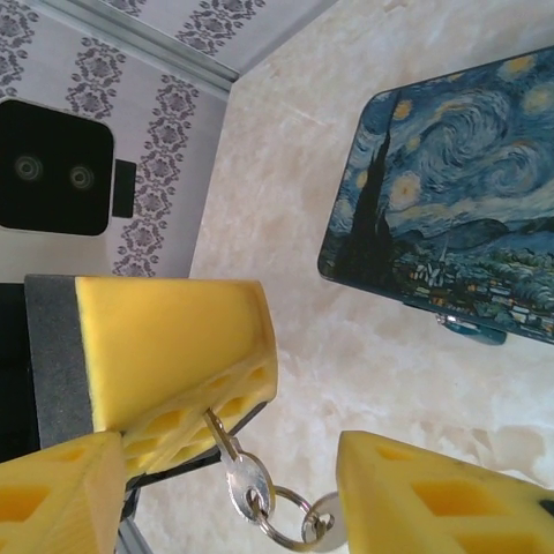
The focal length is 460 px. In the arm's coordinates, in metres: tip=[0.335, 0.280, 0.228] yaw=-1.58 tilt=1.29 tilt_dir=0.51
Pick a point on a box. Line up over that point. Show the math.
Box: at (484, 186)
Spot straight below the gripper: right of the image
Error right in the image ≈ 0.006 m, after correcting for the viewing angle (in raw pixels, the point is left of the landing spot)
Error up in the image ≈ 0.132 m
Image right, in the arm's axes = (cos(yaw), sin(yaw)) = (cos(-1.58), sin(-1.58)) = (-0.009, -1.000)
Image up, in the arm's axes = (-sin(yaw), cos(yaw)) = (1.000, -0.009)
Move = error right × image right + error up × image up = 0.006 × (-0.009, -1.000) + 0.132 × (1.000, -0.009) = (0.132, -0.007) m
Goal = tip + move = (0.335, 0.280) + (0.132, -0.007) = (0.467, 0.273) m
Distance to move = √(0.132² + (-0.007)²) = 0.132 m
Already lined up (within 0.02 m)? 0.132 ≥ 0.02, so no
